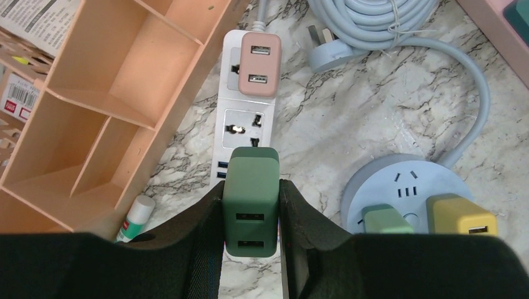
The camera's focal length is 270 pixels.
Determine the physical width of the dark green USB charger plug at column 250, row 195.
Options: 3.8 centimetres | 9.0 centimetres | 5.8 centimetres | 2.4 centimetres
2.4 centimetres
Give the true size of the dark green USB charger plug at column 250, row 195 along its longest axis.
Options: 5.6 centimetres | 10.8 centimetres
5.6 centimetres
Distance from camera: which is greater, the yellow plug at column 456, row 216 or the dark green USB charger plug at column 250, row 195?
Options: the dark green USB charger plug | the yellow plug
the yellow plug
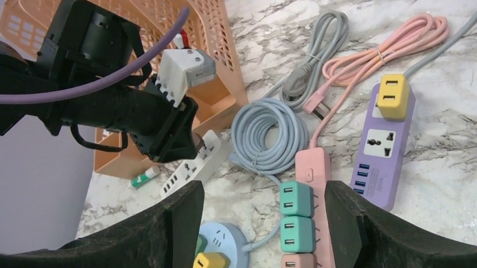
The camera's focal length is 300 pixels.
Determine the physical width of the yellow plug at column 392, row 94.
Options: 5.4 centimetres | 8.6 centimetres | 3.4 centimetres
3.4 centimetres
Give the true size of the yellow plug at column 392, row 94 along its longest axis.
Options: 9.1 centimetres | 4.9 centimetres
4.9 centimetres
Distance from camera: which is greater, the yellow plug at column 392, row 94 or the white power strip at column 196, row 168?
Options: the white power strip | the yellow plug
the white power strip
